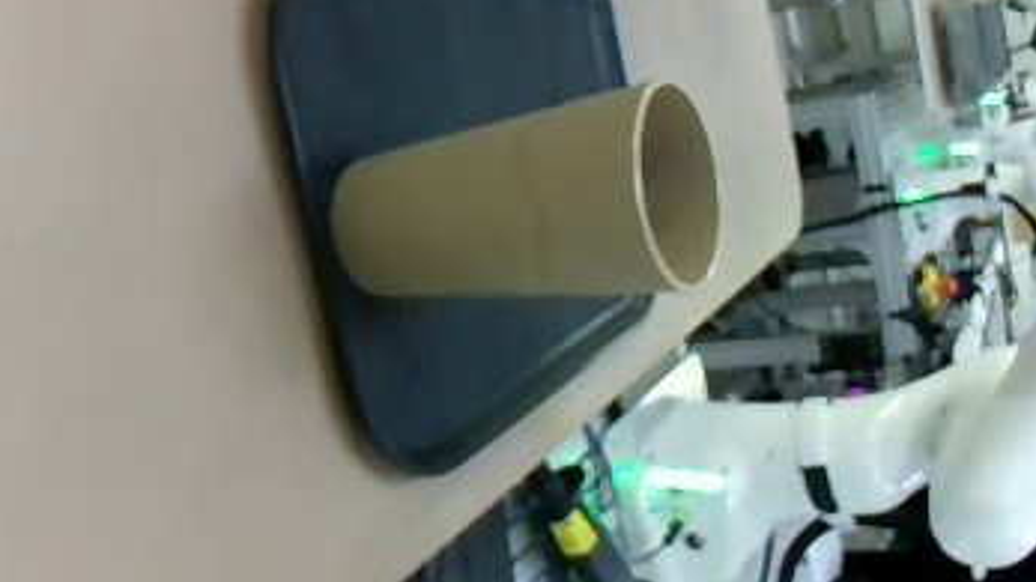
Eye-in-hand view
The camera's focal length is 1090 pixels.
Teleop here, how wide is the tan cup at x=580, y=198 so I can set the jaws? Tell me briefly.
It measures about 0.071 metres.
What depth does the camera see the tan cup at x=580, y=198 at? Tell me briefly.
It's about 0.406 metres away.
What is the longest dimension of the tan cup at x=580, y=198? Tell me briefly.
Roughly 0.170 metres at its longest.
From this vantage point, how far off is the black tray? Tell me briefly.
Looks like 0.544 metres.
